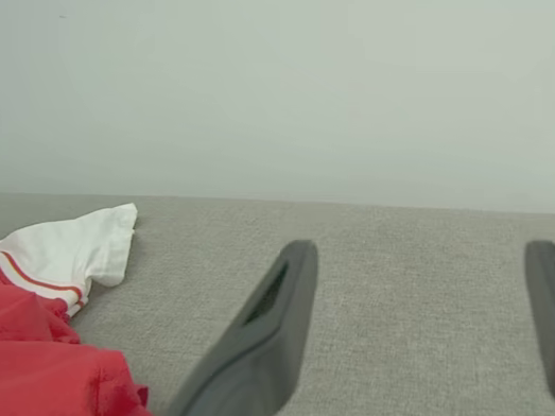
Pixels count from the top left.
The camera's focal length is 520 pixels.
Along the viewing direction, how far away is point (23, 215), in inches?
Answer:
22.4 inches
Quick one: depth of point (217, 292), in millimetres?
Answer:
387 millimetres
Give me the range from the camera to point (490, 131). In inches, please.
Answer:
23.6 inches
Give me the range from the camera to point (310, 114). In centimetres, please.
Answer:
66.8 centimetres
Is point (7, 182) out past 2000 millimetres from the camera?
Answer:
No
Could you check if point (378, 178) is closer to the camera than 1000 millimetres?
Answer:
Yes
